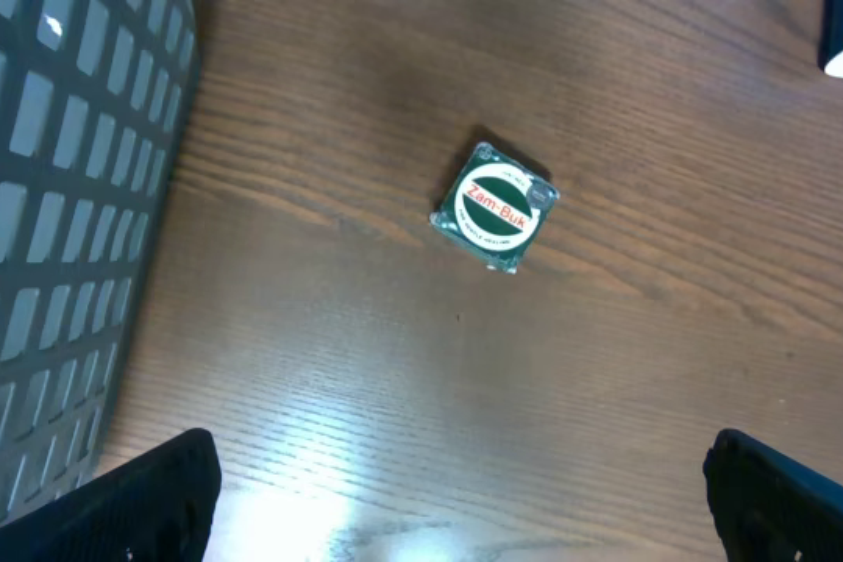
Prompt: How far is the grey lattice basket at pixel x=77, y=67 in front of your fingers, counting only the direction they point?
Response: Approximately 12.2cm.

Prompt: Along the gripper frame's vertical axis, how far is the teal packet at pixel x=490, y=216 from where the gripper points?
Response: You'd move 3.3cm down.

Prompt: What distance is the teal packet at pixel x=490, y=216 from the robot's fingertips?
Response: Something like 24.1cm.

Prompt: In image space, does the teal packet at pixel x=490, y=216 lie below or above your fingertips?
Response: The teal packet at pixel x=490, y=216 appears above the fingertips in the camera image.

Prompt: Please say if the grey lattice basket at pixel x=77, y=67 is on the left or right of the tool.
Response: Left.

